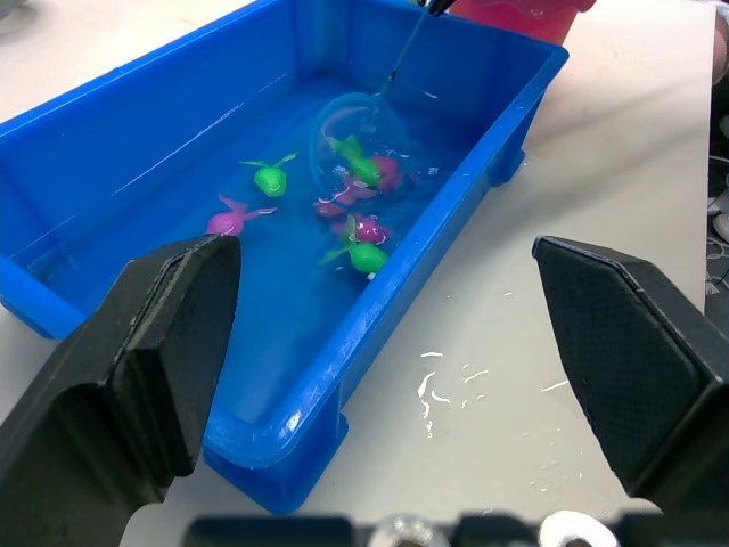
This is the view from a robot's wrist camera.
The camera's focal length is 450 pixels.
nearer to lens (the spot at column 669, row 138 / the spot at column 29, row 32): The spot at column 669, row 138
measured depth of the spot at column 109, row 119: 22.1 cm
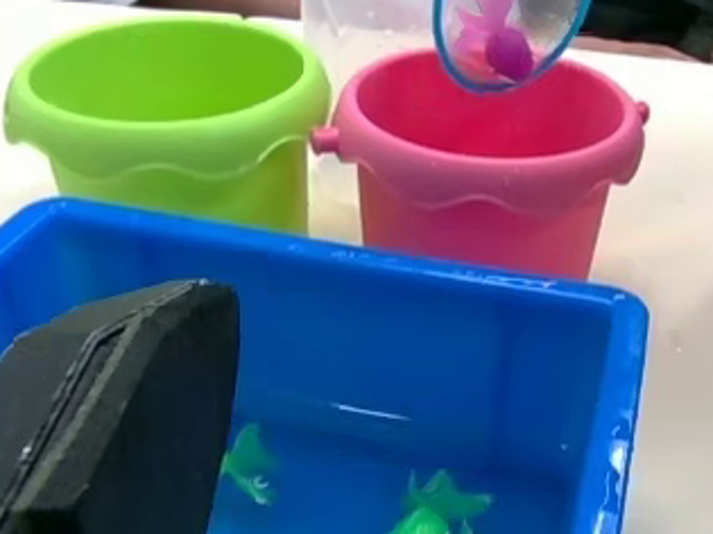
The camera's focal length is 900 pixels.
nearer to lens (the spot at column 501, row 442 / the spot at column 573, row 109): The spot at column 501, row 442
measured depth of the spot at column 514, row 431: 26.8 cm
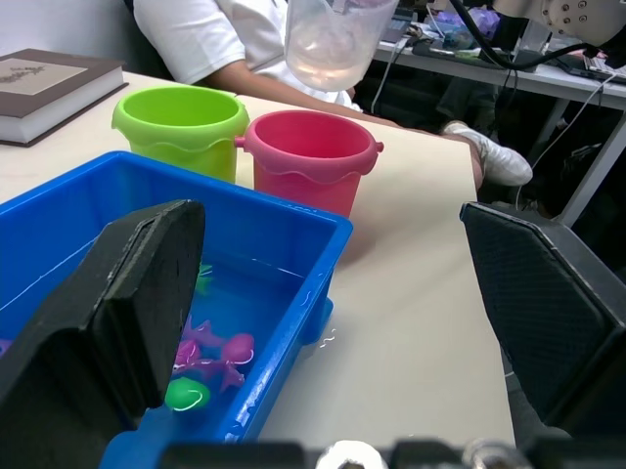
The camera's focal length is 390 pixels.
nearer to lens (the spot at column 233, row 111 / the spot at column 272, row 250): The spot at column 272, row 250
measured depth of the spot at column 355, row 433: 22.2 cm
